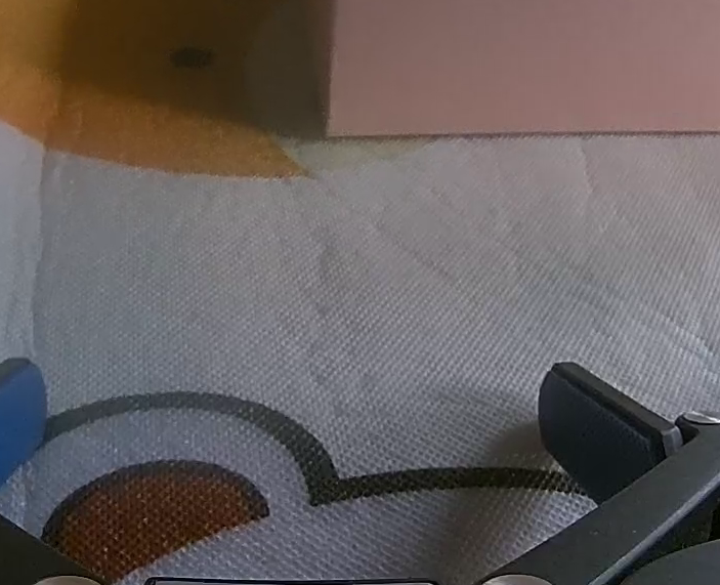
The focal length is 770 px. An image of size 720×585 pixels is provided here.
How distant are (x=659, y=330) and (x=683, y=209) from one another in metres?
0.050

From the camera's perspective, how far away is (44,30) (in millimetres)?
248

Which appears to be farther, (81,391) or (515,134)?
(515,134)

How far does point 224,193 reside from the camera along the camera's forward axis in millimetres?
199

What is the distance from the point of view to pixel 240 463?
0.479 feet

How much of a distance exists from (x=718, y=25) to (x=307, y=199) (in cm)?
13.5

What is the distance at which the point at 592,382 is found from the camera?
0.422ft

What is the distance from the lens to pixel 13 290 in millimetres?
168

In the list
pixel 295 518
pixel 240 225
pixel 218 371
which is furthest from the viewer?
pixel 240 225

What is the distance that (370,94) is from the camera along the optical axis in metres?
0.207

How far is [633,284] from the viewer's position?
18.7 cm

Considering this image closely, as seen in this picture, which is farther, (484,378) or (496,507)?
(484,378)

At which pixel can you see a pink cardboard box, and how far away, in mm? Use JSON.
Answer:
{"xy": [587, 54], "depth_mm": 207}

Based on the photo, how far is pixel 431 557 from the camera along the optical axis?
0.136m

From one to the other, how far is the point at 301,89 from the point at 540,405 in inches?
5.27

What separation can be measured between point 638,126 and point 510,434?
0.405ft

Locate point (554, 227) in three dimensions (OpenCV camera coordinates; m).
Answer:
(0.052, -0.016, 0.200)

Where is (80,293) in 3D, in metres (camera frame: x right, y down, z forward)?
(-0.065, 0.001, 0.172)
